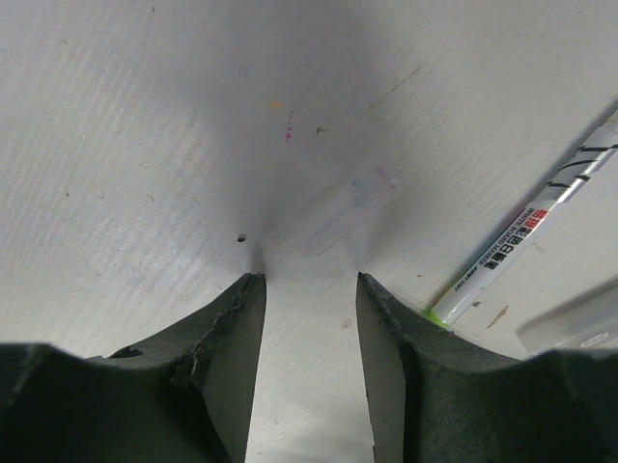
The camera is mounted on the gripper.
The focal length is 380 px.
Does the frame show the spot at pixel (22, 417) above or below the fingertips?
below
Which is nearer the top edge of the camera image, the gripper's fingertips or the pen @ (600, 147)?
the pen @ (600, 147)
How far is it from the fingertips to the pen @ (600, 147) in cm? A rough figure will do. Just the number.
11
